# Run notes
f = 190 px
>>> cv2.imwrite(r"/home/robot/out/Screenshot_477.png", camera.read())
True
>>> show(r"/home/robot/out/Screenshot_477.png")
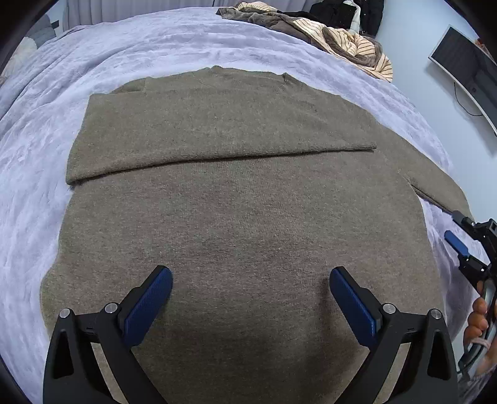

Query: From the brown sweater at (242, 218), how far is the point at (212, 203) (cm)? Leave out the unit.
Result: 2.5
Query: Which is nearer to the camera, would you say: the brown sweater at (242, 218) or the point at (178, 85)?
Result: brown sweater at (242, 218)
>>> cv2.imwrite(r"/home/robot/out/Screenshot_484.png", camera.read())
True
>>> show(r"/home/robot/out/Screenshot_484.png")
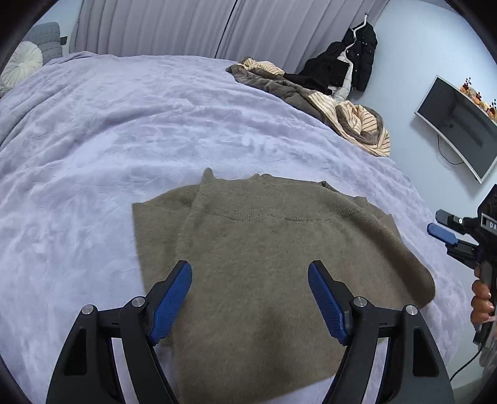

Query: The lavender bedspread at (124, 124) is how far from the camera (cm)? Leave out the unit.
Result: 29.8
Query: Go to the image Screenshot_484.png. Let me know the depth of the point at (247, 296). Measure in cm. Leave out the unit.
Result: 17.8
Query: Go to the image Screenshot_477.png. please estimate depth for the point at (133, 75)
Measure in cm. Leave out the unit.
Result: 21.7
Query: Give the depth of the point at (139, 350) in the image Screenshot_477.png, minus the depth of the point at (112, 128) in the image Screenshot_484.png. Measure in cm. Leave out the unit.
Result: -20.7
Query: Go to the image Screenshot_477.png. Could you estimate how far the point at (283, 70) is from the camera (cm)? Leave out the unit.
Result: 28.4
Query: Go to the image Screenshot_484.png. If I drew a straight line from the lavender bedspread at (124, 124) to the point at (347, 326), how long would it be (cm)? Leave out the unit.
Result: 44.1
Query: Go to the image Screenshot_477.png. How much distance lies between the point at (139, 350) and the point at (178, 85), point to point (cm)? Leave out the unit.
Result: 30.0
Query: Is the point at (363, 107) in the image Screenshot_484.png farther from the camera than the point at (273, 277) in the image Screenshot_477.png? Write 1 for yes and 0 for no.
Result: 1
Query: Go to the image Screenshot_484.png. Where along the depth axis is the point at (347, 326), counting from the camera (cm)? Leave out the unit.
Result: 6.1
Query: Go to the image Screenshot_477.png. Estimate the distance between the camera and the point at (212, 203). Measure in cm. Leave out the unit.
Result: 14.1
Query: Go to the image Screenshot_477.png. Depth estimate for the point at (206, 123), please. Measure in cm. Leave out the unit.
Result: 18.3
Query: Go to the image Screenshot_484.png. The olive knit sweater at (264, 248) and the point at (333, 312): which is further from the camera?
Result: olive knit sweater at (264, 248)
